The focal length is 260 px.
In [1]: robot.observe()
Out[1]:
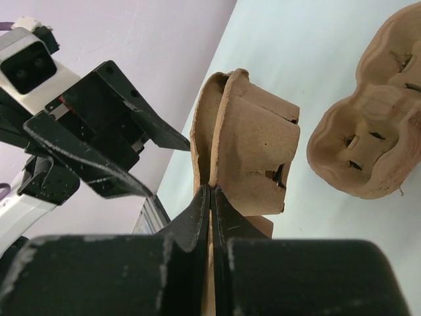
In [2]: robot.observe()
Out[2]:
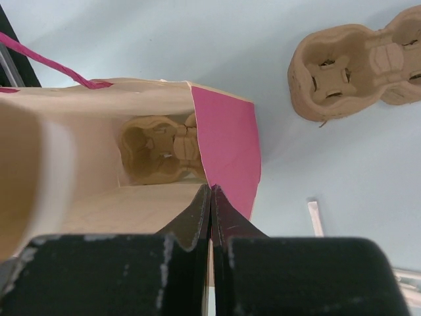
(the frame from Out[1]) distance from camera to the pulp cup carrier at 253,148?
15 centimeters
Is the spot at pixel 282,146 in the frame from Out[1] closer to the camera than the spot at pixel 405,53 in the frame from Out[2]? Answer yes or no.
yes
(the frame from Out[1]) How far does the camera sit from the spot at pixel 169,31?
71 centimeters
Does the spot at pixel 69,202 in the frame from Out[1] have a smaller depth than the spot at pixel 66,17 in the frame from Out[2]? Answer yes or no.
no
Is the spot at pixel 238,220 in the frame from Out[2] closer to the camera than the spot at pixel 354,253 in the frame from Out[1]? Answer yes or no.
no
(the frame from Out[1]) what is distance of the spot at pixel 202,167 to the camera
14 centimeters
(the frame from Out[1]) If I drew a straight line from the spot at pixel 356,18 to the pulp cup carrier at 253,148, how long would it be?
41 centimeters
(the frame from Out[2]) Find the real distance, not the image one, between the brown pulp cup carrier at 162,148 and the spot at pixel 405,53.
36 centimeters
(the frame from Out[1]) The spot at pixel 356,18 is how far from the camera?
42 centimeters
